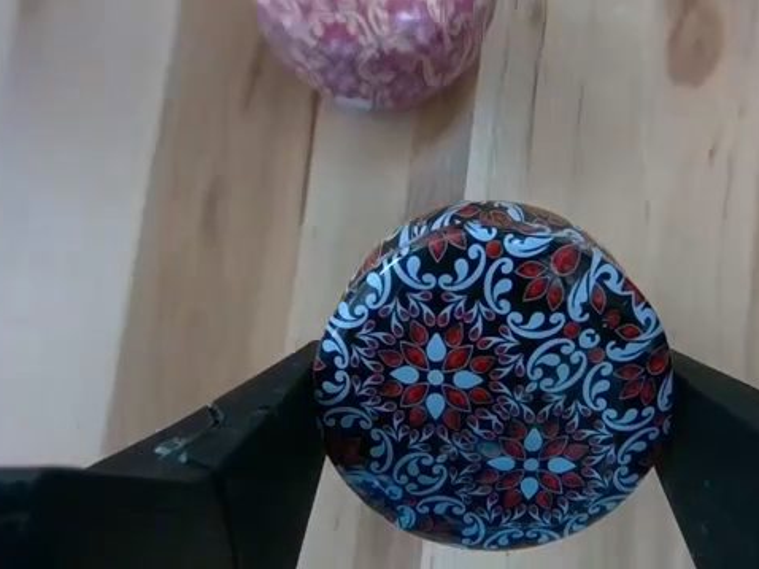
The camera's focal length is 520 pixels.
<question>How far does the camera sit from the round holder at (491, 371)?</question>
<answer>3.2 in</answer>
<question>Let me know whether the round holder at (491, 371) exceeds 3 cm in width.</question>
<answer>yes</answer>
